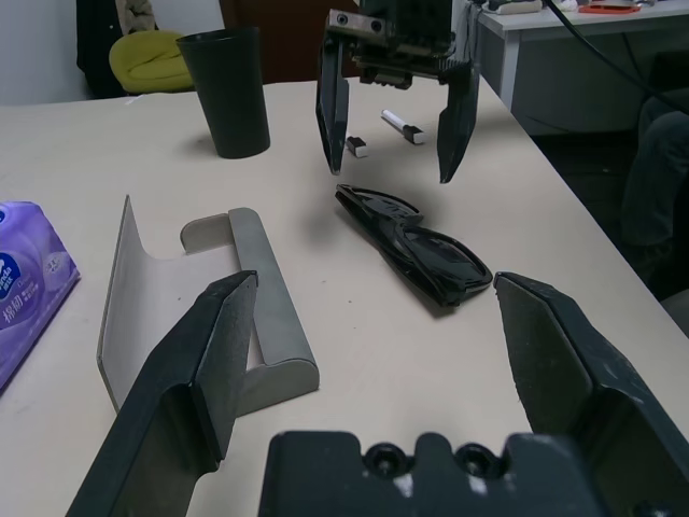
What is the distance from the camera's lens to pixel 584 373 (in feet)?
0.257

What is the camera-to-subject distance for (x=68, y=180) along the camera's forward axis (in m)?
0.458

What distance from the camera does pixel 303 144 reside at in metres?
0.475

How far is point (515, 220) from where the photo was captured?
30.1 centimetres

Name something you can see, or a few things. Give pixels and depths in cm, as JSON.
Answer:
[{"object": "case", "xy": [272, 291], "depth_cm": 22.8}]

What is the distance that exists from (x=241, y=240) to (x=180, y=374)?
19.5 cm

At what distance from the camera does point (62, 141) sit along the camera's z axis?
23.06 inches

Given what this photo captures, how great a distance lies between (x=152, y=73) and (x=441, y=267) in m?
1.576

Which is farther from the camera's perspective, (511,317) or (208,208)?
(208,208)

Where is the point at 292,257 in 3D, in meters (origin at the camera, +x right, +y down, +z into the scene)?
(-0.037, -0.001, 0.292)

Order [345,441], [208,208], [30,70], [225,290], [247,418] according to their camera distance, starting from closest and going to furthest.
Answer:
[345,441] → [225,290] → [247,418] → [208,208] → [30,70]

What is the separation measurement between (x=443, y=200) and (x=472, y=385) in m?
0.178

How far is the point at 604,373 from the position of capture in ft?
0.252

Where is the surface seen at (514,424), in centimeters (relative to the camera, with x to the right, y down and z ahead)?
(7.0, 6.8, 17.4)

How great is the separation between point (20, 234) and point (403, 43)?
10.01 inches

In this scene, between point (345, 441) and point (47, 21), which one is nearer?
point (345, 441)

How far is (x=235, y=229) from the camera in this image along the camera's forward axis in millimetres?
279

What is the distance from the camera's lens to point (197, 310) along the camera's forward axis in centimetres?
9.7
